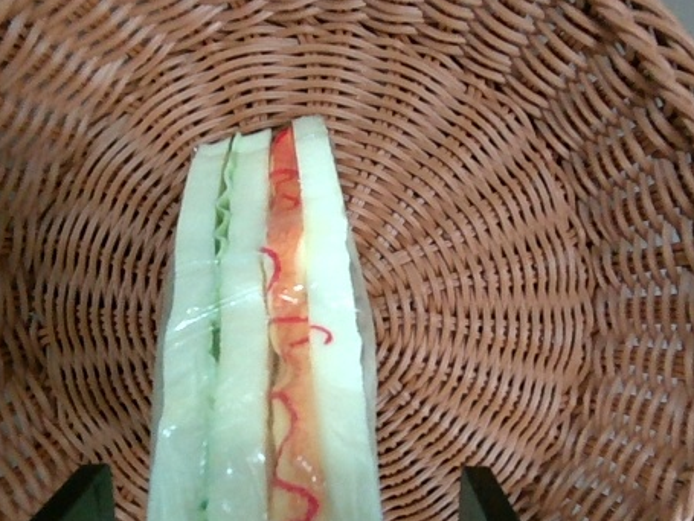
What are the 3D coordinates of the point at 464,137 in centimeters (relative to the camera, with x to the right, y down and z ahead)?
(4.3, -4.5, 21.9)

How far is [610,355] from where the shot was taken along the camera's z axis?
8.79 inches

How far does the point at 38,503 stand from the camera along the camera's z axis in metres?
0.211

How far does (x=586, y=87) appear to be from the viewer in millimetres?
200

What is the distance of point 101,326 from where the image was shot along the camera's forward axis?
0.225 m

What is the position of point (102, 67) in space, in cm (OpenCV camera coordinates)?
(-8.6, -6.7, 20.9)

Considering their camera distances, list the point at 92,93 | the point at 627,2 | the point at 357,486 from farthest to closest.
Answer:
the point at 92,93
the point at 627,2
the point at 357,486

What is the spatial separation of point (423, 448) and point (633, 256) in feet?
0.346

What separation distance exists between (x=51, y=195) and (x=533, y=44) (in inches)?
7.14

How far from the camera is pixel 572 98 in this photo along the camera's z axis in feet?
0.676

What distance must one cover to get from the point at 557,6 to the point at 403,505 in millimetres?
187

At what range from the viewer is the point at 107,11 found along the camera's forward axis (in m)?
0.195

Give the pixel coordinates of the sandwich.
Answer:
[263, 405]

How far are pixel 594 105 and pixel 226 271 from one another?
13.4 centimetres

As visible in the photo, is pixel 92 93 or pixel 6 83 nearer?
pixel 6 83

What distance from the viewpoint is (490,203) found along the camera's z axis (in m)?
0.220

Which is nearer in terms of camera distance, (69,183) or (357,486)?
(357,486)

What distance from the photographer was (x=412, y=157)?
219mm
